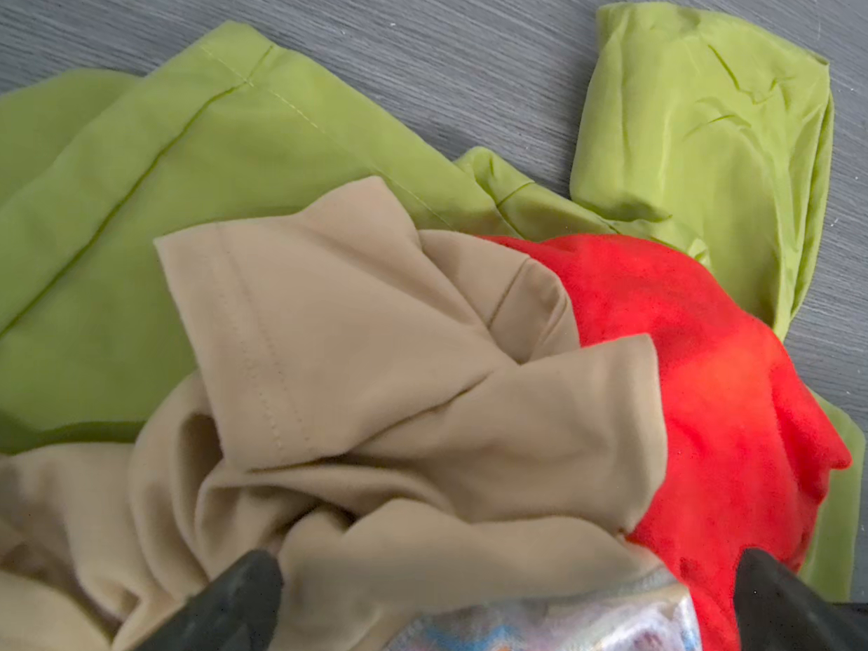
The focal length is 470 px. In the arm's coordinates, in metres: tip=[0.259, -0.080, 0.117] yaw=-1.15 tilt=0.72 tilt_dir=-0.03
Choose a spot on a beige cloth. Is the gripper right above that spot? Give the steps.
Beige cloth: pixel (395, 433)
Going straight down, the gripper lands at: (400, 490)
Error right in the picture ≈ -0.015 m
Error up in the picture ≈ 0.026 m
Picture right, in the arm's axes = (cos(yaw), sin(yaw)) = (cos(-1.15), sin(-1.15)) = (0.408, -0.913)
Picture up, in the arm's axes = (-sin(yaw), cos(yaw)) = (0.913, 0.408)
Move = error right · picture right + error up · picture up = -0.015 · (0.408, -0.913) + 0.026 · (0.913, 0.408) = (0.018, 0.024) m
Goal = tip + move = (0.259, -0.080) + (0.018, 0.024) = (0.277, -0.056) m
Distance to move = √(0.018² + 0.024²) = 0.030 m
Lined up (within 0.02 m)? 0.030 ≥ 0.02, so no
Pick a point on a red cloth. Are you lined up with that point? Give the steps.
Red cloth: pixel (756, 445)
Going straight down, the gripper lands at: (400, 490)
Error right in the picture ≈ 0.116 m
Error up in the picture ≈ 0.018 m
Picture right, in the arm's axes = (cos(yaw), sin(yaw)) = (cos(-1.15), sin(-1.15)) = (0.408, -0.913)
Picture up, in the arm's axes = (-sin(yaw), cos(yaw)) = (0.913, 0.408)
Move = error right · picture right + error up · picture up = 0.116 · (0.408, -0.913) + 0.018 · (0.913, 0.408) = (0.064, -0.099) m
Goal = tip + move = (0.259, -0.080) + (0.064, -0.099) = (0.323, -0.179) m
Distance to move = √(0.064² + (-0.099)²) = 0.118 m
Lined up (within 0.02 m)? 0.118 ≥ 0.02, so no
